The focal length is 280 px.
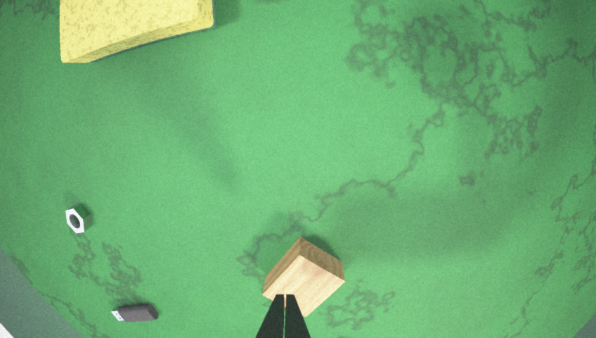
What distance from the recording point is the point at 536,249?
166 mm

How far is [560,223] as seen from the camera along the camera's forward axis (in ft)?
0.519

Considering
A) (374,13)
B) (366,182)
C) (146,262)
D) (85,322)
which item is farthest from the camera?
(85,322)

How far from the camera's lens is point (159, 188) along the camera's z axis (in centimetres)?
15.9

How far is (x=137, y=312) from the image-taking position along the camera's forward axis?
18.6 centimetres

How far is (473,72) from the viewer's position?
0.429 ft

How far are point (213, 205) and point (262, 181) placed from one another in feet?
0.114

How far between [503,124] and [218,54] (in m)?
0.171

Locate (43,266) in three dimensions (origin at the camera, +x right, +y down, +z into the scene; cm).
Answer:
(-26.5, 10.1, 19.4)

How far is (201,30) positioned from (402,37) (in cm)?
10.4

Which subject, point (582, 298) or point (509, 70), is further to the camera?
point (582, 298)

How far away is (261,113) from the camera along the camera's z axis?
14.3cm

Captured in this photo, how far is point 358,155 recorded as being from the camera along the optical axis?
14.8 cm

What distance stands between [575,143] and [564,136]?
0.062 feet

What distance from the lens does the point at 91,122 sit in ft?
0.483

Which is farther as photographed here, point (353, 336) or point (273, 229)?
point (353, 336)

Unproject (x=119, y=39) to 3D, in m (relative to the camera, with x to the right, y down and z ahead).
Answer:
(-0.085, -0.061, 0.105)
